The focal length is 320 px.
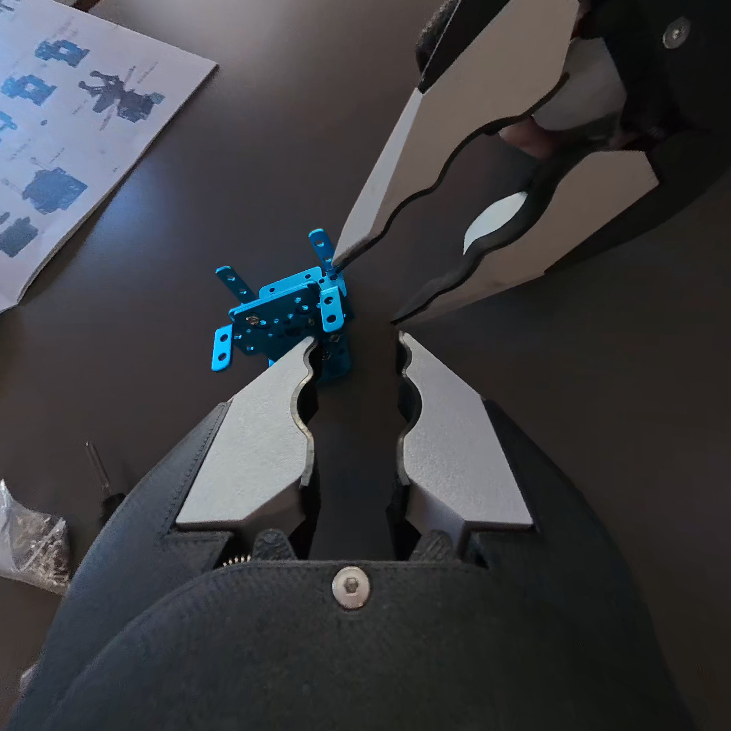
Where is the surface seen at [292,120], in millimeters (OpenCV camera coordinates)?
(-47, -157, 203)

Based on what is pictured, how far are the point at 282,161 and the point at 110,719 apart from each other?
0.232m

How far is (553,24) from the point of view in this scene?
0.087 metres

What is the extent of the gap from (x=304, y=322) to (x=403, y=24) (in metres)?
0.221

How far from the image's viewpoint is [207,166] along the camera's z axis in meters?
0.203

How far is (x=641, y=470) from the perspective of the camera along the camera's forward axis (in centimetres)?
13.4

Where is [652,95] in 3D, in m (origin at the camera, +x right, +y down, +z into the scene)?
(0.085, -0.080, 0.096)

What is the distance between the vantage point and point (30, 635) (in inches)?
5.81

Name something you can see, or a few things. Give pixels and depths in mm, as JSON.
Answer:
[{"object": "blue bracket assembly", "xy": [283, 319], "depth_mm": 142}]

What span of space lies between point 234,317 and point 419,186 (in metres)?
0.089

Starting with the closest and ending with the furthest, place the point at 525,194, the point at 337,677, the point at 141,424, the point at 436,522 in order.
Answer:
the point at 337,677, the point at 436,522, the point at 525,194, the point at 141,424

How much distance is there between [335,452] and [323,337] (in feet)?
0.179

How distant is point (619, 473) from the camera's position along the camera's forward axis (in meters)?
0.134

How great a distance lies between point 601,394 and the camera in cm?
14.2

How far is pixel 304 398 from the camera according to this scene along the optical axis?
0.101m

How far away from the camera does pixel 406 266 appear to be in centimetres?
16.9

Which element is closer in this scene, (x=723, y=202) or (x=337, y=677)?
(x=337, y=677)

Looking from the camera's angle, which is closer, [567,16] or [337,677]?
[337,677]
